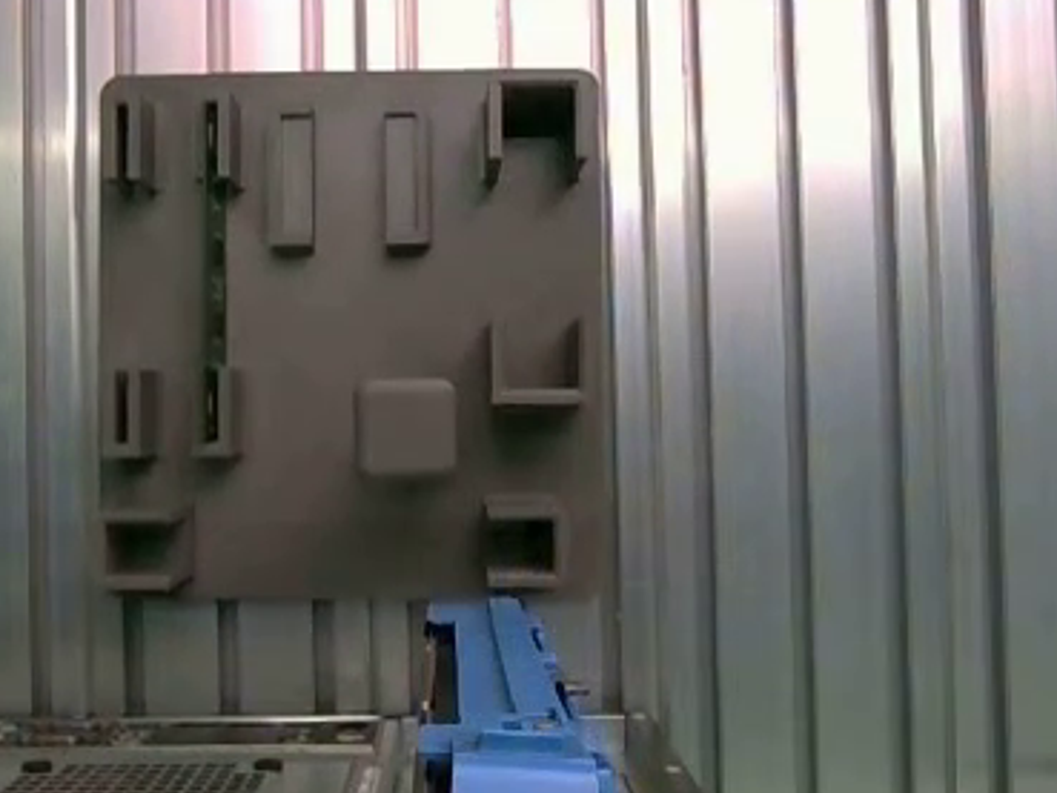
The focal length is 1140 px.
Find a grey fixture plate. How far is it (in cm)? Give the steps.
Pixel: (356, 304)
Endpoints: (356, 75), (356, 594)
Size in the image = 594 − 75 = 519 px
True size ≈ 21.3 cm
Distance = focal length × true size / size in the image = 1140 × 21.3 / 519 = 46.8 cm
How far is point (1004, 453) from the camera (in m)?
0.471
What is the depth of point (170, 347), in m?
0.464
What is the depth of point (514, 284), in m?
0.463
